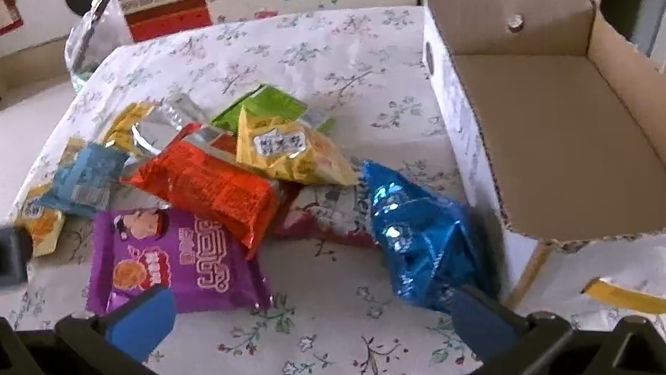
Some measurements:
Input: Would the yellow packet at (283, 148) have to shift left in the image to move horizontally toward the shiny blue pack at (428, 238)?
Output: No.
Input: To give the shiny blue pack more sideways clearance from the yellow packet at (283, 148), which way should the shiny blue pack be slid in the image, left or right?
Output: Right.
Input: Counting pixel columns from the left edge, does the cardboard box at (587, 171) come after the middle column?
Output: Yes.
